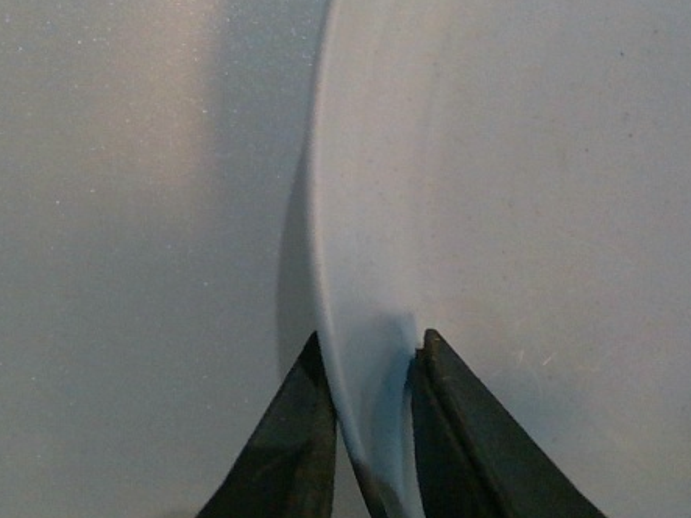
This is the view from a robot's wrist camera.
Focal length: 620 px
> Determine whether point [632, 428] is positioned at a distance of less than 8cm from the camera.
No
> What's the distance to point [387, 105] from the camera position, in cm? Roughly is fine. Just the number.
10
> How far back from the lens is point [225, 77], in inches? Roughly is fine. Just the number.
4
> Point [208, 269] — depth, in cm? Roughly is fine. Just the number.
11
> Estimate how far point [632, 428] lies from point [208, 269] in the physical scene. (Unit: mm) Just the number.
79
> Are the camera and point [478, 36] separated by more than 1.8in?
Yes
